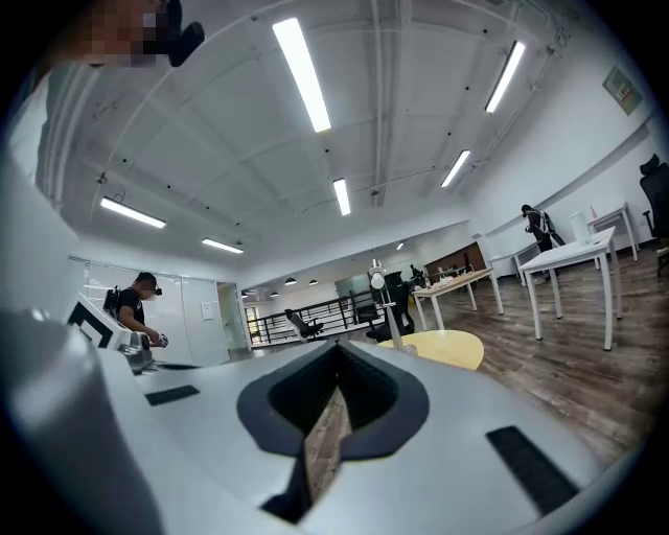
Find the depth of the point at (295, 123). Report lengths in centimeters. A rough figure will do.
Approx. 207 centimeters.
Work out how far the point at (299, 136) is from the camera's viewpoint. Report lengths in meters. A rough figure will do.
Approx. 2.33 meters.
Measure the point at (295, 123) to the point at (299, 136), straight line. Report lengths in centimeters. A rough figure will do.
Approx. 27 centimeters.
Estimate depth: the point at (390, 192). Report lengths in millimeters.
Approx. 4334 millimeters.
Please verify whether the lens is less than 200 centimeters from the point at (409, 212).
No.
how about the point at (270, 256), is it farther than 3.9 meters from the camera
Yes.
